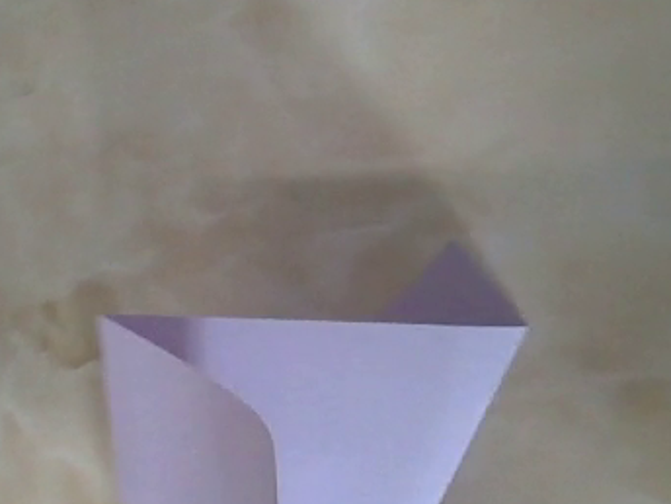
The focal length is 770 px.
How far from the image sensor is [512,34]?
0.14 m

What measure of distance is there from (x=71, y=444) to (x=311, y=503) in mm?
110

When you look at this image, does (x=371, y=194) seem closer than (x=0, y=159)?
Yes

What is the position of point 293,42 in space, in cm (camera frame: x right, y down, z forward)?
(-0.9, -4.5, 16.6)

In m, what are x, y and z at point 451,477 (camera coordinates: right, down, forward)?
(0.021, 0.042, 0.142)

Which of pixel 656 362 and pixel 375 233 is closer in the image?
pixel 656 362

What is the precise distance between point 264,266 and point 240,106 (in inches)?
1.46

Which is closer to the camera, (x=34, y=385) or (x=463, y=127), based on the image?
(x=463, y=127)

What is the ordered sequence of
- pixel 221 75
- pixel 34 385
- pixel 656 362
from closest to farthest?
pixel 656 362 → pixel 221 75 → pixel 34 385

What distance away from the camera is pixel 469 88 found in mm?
141

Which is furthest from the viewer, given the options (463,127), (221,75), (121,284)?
(121,284)

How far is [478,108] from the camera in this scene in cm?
14.0

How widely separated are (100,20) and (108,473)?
12.6cm

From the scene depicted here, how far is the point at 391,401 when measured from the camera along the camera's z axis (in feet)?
0.45

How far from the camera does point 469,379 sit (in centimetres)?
13.6

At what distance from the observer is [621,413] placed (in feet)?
0.41

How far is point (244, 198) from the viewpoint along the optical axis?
6.92 inches

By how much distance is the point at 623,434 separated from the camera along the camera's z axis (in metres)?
0.12

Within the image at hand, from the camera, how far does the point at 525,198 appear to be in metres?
0.14

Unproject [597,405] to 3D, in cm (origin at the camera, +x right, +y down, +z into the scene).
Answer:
(4.2, 2.5, 12.7)

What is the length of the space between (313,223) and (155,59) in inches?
2.66

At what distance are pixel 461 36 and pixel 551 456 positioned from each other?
7.5 centimetres
